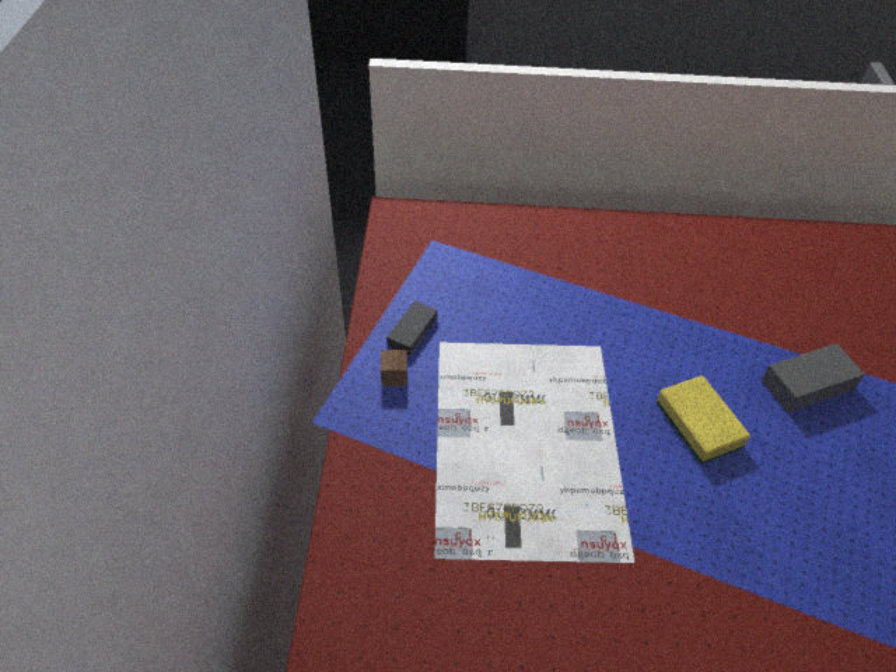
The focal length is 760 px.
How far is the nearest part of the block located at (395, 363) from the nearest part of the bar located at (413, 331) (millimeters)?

16

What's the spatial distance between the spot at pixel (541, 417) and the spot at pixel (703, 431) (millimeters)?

187

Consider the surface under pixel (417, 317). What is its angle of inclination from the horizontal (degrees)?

0

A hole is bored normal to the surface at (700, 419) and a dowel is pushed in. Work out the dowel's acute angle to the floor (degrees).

90

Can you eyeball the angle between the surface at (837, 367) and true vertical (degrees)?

90

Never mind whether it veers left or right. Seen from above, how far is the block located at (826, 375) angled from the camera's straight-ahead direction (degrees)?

67

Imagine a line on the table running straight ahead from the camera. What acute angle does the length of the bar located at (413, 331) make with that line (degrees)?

26

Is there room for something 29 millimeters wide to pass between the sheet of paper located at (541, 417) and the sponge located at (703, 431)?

yes

